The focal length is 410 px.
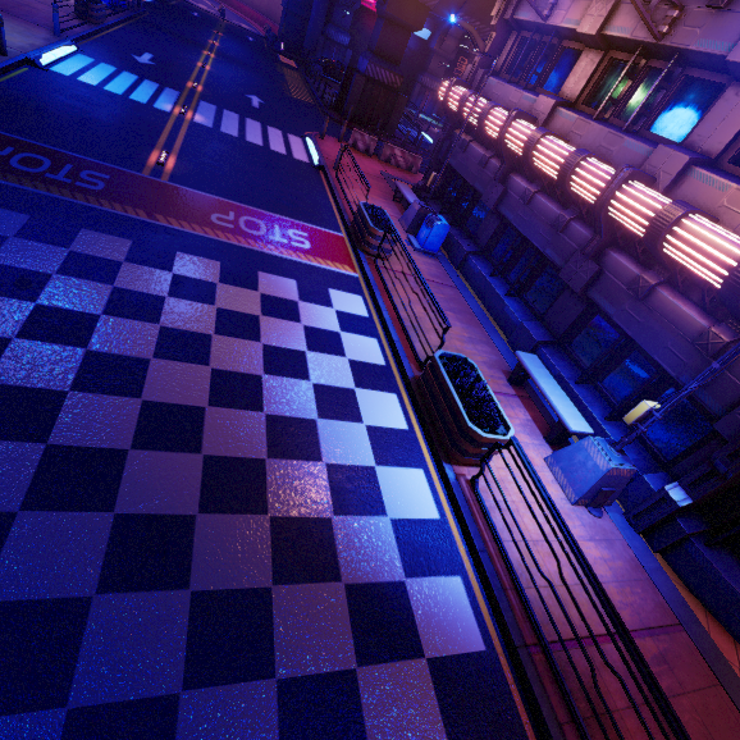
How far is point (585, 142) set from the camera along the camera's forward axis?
10854mm

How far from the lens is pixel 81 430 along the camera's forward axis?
5.20 m

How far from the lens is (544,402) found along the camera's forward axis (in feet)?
33.6

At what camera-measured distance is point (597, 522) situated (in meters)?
7.71

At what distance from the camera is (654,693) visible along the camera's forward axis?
4.15 metres

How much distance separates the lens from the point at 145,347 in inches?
263

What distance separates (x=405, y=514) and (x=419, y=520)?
24 cm

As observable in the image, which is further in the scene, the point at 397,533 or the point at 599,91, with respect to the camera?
the point at 599,91

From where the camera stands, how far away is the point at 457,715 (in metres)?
4.56

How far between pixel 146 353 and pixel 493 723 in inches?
273

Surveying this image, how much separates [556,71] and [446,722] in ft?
54.5

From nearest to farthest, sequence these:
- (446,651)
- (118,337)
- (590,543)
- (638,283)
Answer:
1. (446,651)
2. (118,337)
3. (590,543)
4. (638,283)

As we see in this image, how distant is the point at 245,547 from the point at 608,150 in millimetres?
11654

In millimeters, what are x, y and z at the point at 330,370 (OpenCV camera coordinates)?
(-799, 22, 8195)

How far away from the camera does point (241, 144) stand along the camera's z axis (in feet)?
54.6

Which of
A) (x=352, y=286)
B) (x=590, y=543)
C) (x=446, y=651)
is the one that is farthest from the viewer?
(x=352, y=286)

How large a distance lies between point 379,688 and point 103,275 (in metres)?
7.99

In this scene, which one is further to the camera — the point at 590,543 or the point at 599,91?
the point at 599,91

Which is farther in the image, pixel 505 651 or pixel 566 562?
pixel 566 562

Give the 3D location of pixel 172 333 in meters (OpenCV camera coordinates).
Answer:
(-3.53, -0.64, 7.18)

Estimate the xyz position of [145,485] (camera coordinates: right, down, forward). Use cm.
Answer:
(-284, 146, 502)

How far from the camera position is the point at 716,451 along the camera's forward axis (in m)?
7.02

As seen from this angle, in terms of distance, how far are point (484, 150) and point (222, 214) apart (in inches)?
376
